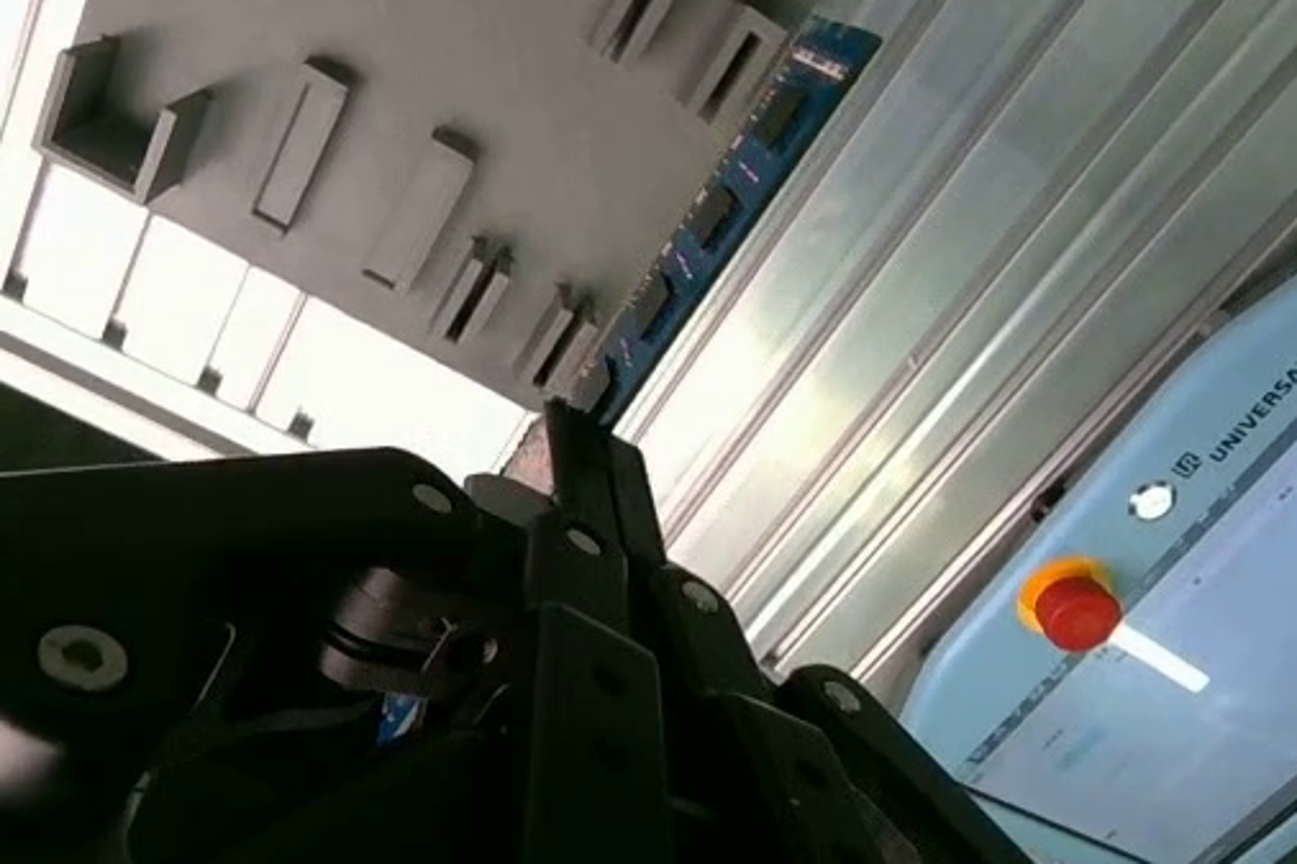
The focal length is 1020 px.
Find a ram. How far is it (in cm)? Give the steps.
Location: (734, 185)
Endpoints: (608, 367), (845, 26)
Apparent span = sqrt((845 - 608)^2 + (367 - 26)^2) = 415 px
Actual span: about 6.1 cm
Distance from the camera = focal length * actual span / apparent span = 1020 * 6.1 / 415 = 15.0 cm
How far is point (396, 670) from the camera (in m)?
0.109
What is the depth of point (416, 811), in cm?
7.8
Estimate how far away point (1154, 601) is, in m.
0.413
